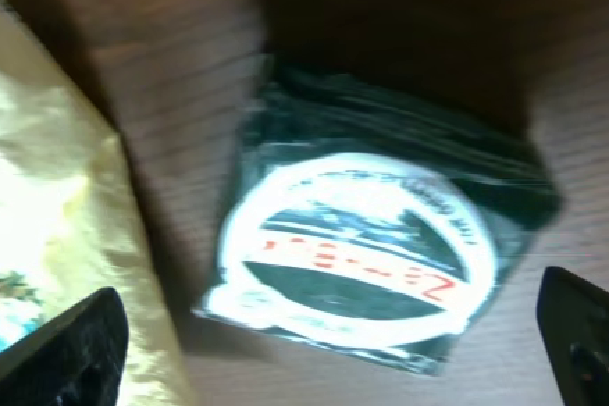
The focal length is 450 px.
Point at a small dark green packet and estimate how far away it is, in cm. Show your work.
Position in the image: (394, 199)
Opposite edges: (235, 184), (518, 260)
Apparent size = sqrt((518 - 235)^2 + (260 - 184)^2) = 293 px
Real size ≈ 5.8 cm
Distance from the camera = focal length * real size / apparent size = 450 * 5.8 / 293 = 8.9 cm
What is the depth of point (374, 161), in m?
0.08
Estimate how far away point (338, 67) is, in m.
0.10
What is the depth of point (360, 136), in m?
0.08
